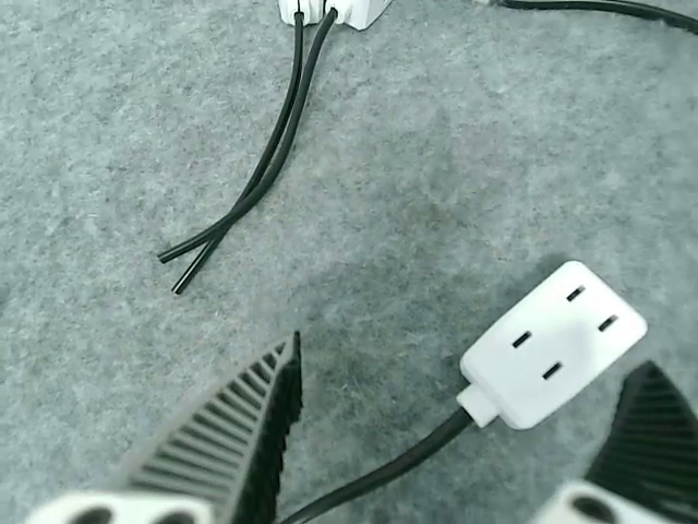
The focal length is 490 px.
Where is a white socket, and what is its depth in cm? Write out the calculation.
Pixel: (551, 343)
Edges: (488, 399), (612, 292)
Apparent span = √((612 − 488)² + (399 − 292)²) = 164 px
True span ≈ 4.9 cm
Distance = focal length × true span / apparent span = 490 × 4.9 / 164 = 14.6 cm
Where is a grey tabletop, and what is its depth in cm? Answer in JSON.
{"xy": [458, 141], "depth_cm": 19.7}
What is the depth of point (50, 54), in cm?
24.8
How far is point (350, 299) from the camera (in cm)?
18.1
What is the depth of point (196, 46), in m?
0.235
